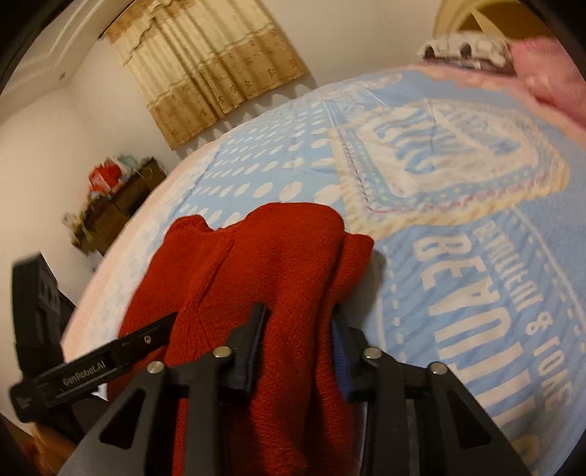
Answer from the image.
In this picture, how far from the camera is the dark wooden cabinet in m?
1.489 meters
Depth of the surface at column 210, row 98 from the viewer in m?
1.600 meters
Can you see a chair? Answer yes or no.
no
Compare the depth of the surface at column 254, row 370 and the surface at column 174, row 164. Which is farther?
the surface at column 174, row 164
